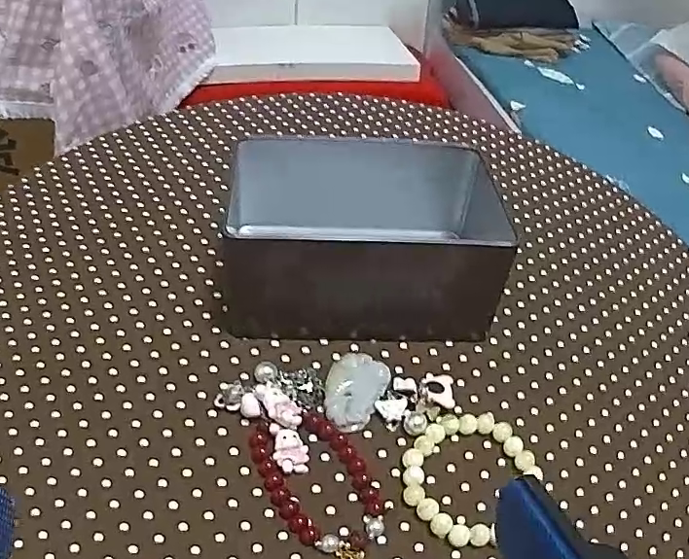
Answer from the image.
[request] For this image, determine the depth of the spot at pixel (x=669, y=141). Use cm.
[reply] About 123.4 centimetres
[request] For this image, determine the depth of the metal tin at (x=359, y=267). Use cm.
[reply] About 28.9 centimetres
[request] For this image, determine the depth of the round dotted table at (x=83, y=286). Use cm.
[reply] About 33.7 centimetres
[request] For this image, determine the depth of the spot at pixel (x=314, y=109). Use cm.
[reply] About 52.3 centimetres
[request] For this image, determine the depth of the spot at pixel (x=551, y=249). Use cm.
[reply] About 40.3 centimetres
